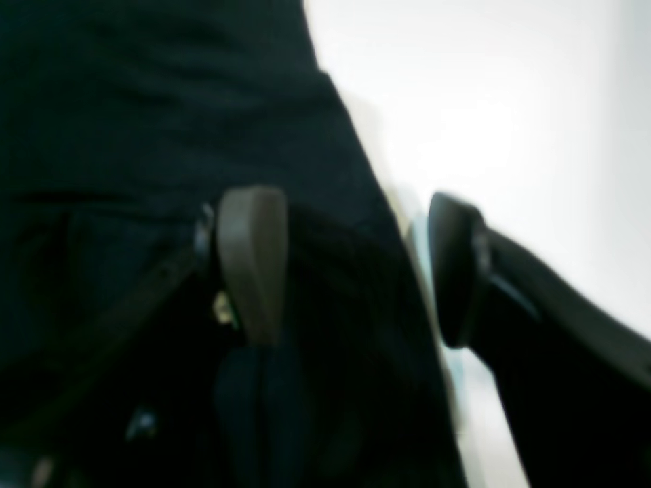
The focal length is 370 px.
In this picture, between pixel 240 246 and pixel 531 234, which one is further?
pixel 531 234

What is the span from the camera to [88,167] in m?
0.125

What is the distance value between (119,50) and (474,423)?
0.166m

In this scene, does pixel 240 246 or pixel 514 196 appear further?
pixel 514 196

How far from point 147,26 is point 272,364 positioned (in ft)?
0.388

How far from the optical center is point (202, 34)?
12.6cm

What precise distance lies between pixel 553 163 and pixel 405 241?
58 millimetres

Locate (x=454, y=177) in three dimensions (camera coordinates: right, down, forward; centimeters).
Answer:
(4.3, -2.2, 12.1)

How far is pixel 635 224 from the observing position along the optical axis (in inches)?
4.43

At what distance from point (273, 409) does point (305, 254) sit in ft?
0.144

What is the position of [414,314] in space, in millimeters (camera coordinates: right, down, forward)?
(26, 20, 106)

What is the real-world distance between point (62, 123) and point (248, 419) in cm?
11.2

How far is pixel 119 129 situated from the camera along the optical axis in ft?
0.415

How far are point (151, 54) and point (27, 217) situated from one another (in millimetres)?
66

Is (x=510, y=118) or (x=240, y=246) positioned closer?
(x=240, y=246)

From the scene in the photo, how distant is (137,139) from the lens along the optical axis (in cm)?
12.5

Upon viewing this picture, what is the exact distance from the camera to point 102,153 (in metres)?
0.126

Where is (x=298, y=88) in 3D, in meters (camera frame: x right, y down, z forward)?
(-0.008, -0.049, 0.119)

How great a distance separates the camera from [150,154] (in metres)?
0.124

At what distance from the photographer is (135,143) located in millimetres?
125

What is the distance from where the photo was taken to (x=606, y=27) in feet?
0.388
